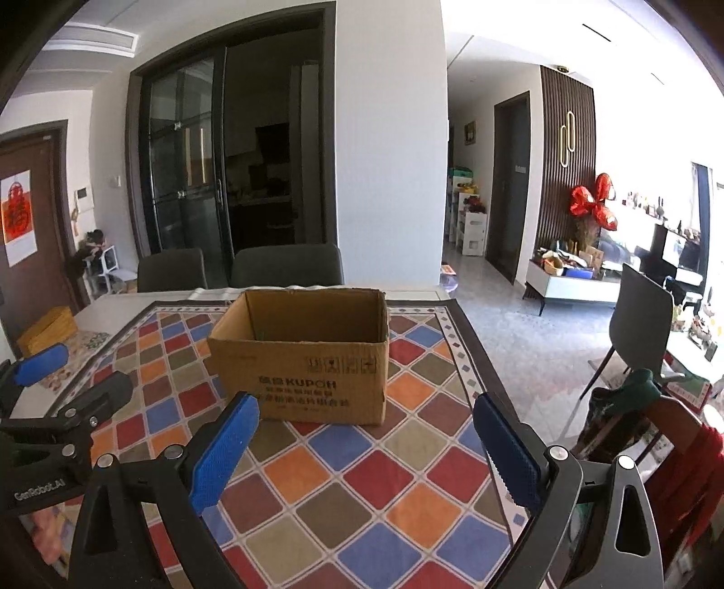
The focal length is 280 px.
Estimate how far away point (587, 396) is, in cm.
126.7
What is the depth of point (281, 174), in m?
3.223
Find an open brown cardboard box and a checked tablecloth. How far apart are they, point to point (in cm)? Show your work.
Open brown cardboard box: at (303, 362), depth ≈ 32.0 cm
Checked tablecloth: at (343, 480), depth ≈ 30.4 cm
Difference across the image ≈ 15.8 cm
Depth difference = 32.0 - 30.4 = 1.6 cm
Distance = √(difference across the image² + depth difference²) = √(15.8² + 1.6²) = 15.9 cm
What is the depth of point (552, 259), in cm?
193.9
